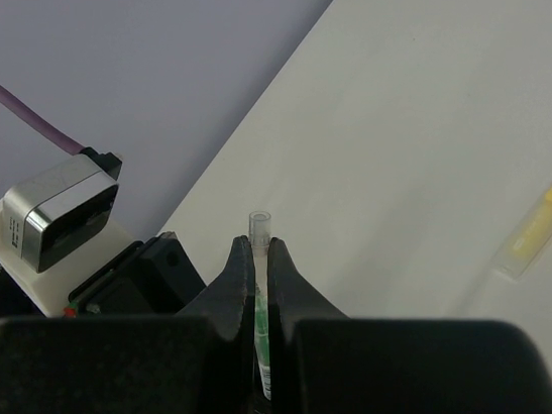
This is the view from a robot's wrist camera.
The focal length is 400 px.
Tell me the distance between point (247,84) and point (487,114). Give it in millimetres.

476

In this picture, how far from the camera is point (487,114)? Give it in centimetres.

44.3

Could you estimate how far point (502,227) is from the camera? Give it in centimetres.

37.3

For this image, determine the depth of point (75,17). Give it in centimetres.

58.3

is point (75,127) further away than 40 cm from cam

Yes

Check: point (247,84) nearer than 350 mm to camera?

No

